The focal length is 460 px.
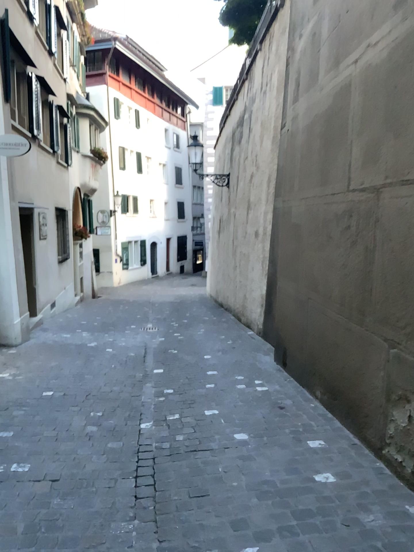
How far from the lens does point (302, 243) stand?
4328 mm

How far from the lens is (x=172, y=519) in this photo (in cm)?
218

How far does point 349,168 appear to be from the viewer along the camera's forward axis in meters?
3.25

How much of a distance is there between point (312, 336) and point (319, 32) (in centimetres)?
266

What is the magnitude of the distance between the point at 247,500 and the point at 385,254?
1567mm

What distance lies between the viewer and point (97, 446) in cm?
300

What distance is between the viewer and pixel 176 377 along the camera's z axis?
15.3 feet

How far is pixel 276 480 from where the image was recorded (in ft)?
8.20

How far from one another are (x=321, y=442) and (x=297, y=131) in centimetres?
290

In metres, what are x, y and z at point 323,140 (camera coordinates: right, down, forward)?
(0.97, -1.07, 3.80)

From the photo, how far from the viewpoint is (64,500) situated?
2344mm

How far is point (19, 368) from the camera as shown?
4680mm

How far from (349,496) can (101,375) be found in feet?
9.71

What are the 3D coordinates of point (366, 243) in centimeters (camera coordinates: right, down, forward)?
(104, -17, 297)

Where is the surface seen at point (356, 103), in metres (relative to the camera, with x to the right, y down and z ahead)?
(1.02, -1.14, 3.14)

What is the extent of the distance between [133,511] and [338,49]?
342cm

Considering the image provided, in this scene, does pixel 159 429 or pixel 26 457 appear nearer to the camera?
pixel 26 457

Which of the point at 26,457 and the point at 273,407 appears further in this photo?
the point at 273,407

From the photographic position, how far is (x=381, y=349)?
2.73 m

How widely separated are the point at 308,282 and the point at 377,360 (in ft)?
4.67

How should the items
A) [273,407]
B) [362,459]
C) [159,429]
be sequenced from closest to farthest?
[362,459]
[159,429]
[273,407]

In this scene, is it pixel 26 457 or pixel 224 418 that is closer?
pixel 26 457

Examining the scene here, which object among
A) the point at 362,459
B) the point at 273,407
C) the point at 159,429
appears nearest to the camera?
the point at 362,459
